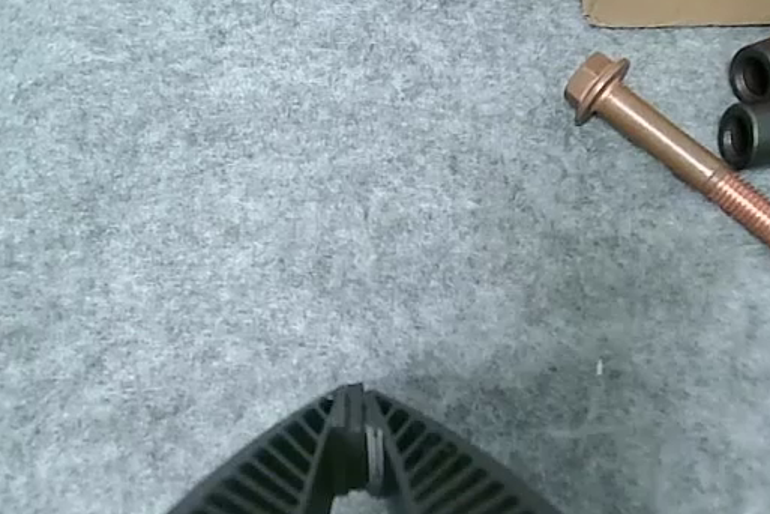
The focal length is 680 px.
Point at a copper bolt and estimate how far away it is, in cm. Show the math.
Pixel: (596, 89)
Edge pixels: (578, 69), (759, 238)
Span in the image = √((759 - 578)² + (238 - 69)²) = 248 px
Physical span ≈ 6.6 cm
Depth = focal length · physical span / span in the image = 680 · 6.6 / 248 = 18.1 cm
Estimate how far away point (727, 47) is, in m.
0.206
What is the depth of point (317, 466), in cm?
10.4
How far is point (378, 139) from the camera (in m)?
0.192
